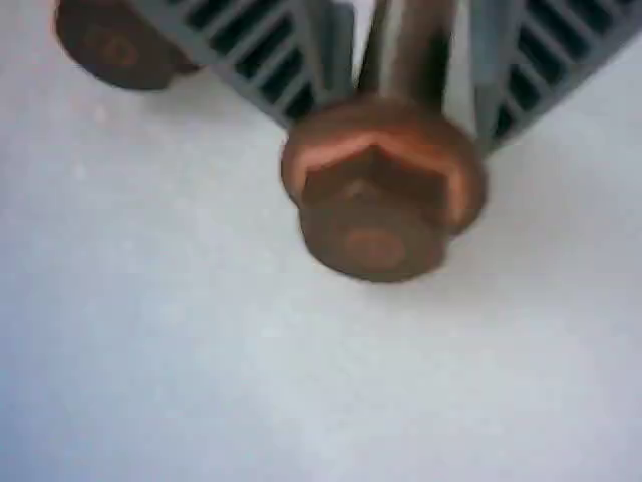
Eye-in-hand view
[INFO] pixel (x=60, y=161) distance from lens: 98 mm
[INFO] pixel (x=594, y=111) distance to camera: 101 mm
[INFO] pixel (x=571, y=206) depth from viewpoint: 114 mm
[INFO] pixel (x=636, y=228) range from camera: 120 mm
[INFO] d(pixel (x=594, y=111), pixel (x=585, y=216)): 28 mm
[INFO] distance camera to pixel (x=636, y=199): 115 mm
